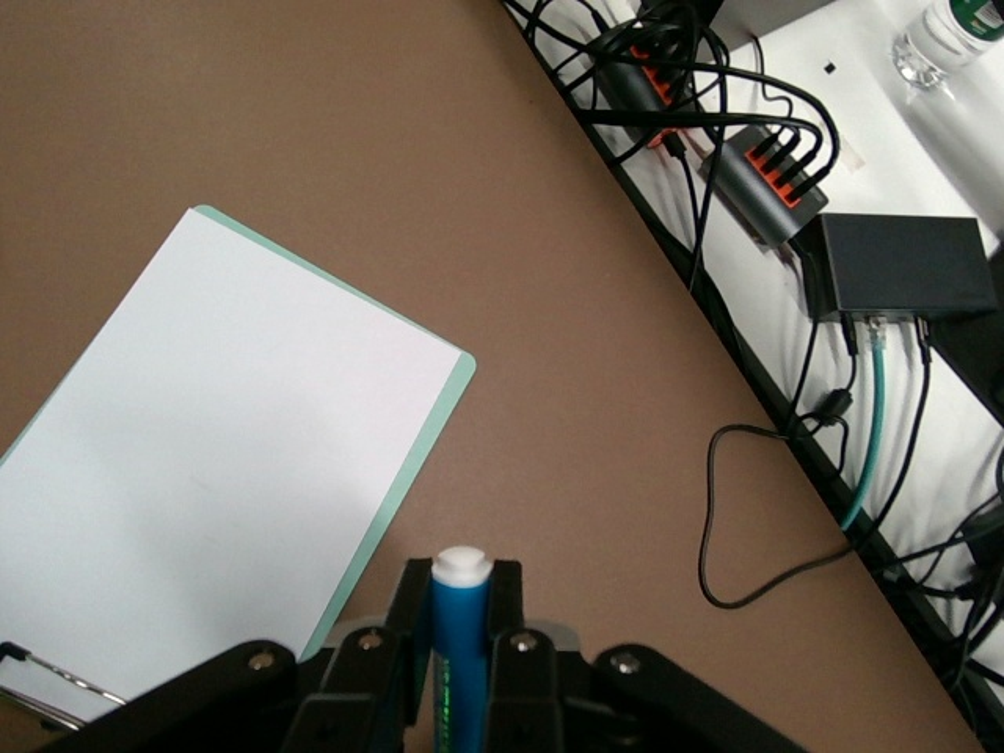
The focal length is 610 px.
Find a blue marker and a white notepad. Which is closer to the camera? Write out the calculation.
Blue marker: pixel (461, 571), depth ≈ 14.7 cm
White notepad: pixel (204, 490), depth ≈ 37.9 cm
Compare the depths: 14.7 < 37.9
Closer: blue marker
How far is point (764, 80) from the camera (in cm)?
45.9
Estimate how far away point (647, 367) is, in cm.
45.5
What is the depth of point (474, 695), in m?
0.150
